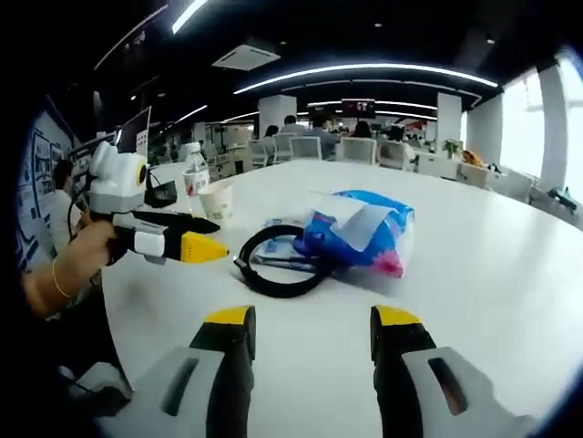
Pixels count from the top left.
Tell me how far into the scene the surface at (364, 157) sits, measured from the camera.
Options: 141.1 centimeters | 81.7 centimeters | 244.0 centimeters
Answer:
244.0 centimeters
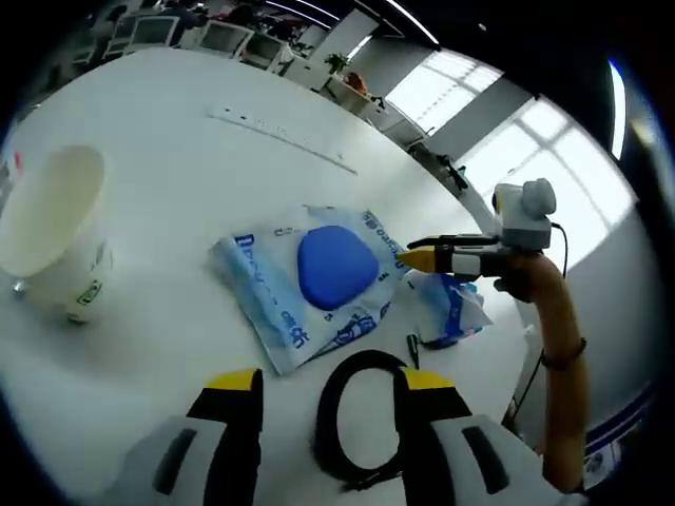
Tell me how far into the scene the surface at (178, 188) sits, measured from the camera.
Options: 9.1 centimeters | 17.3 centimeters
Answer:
17.3 centimeters
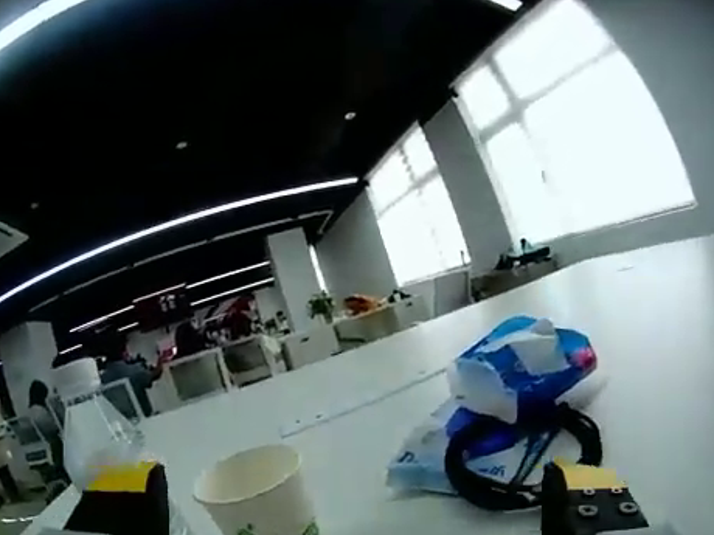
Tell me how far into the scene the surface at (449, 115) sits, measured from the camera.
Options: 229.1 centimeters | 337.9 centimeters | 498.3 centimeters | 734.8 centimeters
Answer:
337.9 centimeters
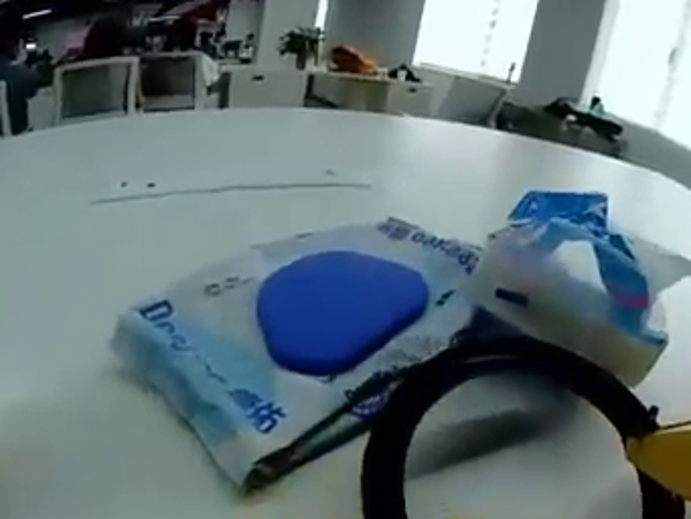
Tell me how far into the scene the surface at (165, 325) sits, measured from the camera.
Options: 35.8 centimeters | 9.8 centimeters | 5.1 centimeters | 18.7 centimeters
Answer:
18.7 centimeters
